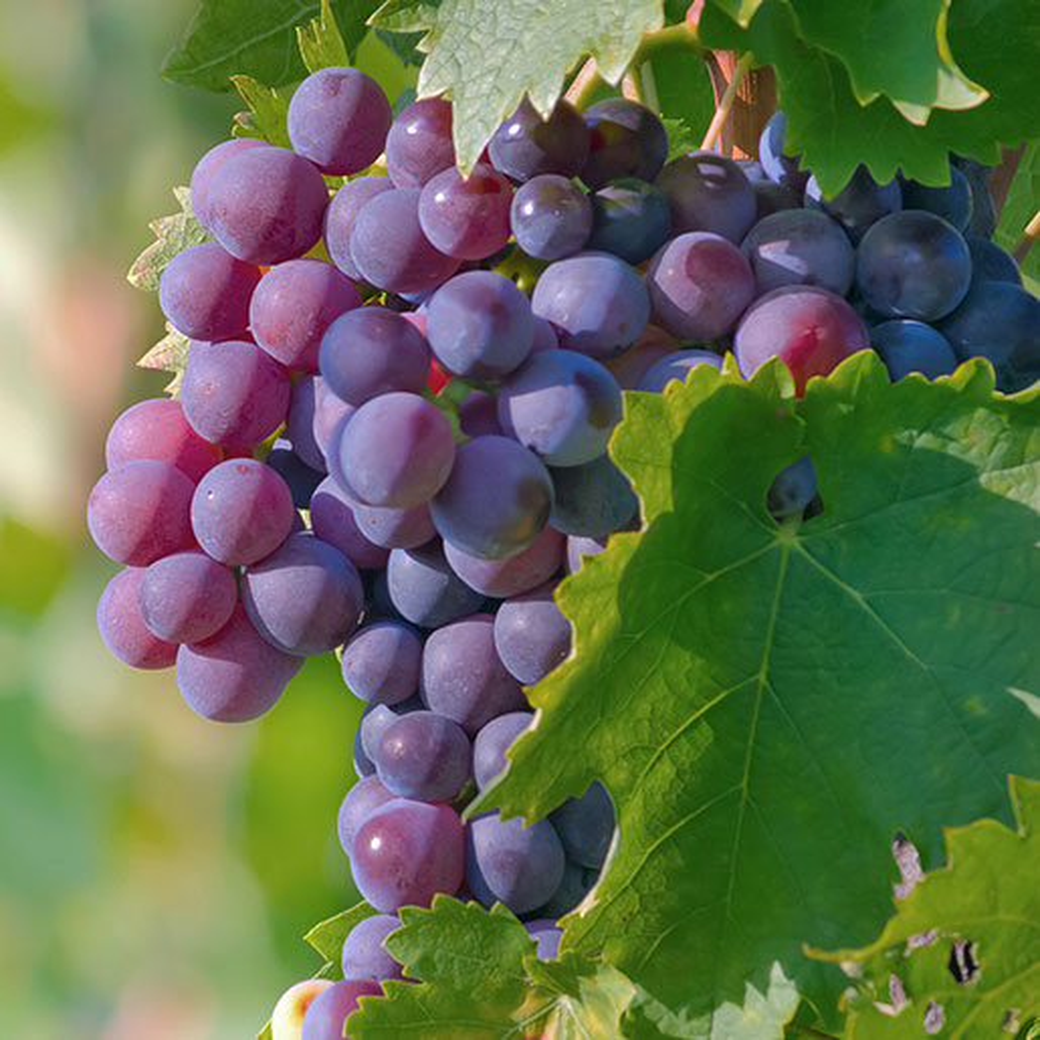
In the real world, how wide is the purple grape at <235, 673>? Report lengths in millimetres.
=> 17 mm.
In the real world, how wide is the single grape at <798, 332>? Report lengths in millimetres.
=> 18 mm.
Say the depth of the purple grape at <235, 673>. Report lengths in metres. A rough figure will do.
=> 0.27 m.
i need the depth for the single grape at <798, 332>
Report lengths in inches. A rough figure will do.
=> 10 in.
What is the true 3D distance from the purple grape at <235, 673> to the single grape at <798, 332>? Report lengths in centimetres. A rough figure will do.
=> 10 cm.
